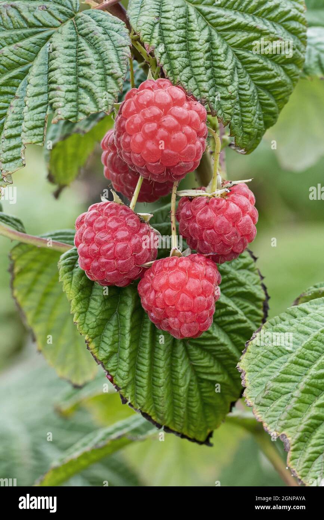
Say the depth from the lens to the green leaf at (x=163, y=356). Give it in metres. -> 0.207 metres
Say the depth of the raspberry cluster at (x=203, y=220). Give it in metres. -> 0.190 metres
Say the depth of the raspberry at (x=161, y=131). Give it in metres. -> 0.180 metres
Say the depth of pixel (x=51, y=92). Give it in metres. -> 0.184 metres
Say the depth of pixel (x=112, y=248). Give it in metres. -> 0.188 metres
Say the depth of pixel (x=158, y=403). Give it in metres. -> 0.206 metres
